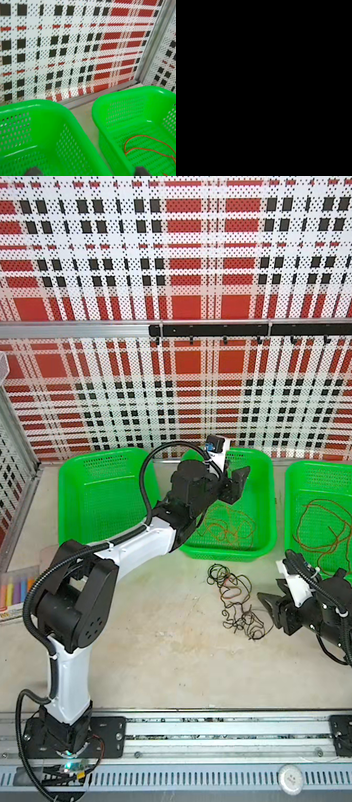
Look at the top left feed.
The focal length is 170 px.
Let me know the depth of the spot at x=85, y=48. Tell me briefly.
Roughly 493 mm from the viewpoint.
What's the distance to the spot at x=150, y=140 from the camera position? Tell me briefly.
Depth: 453 mm.
In this picture, how far from the camera is the spot at x=46, y=0? Answer in a sentence.
The camera is 340 mm from the spot at x=46, y=0.
For this image, determine the depth of the spot at x=39, y=144. Tell me briefly.
Looks like 370 mm.
Along the viewing direction, how far away is the spot at x=38, y=140? Tell me briefly.
Close to 367 mm.
Compute the depth of the spot at x=9, y=167 in camera coordinates. Tell me briefly.
Roughly 329 mm.
Work out how far the spot at x=29, y=135 is from the camera's viewpoint. Tell me briefly.
356 mm.
In the actual world, the spot at x=9, y=167 is how far from the spot at x=46, y=0? Tell me briefly.
Roughly 312 mm in a straight line.
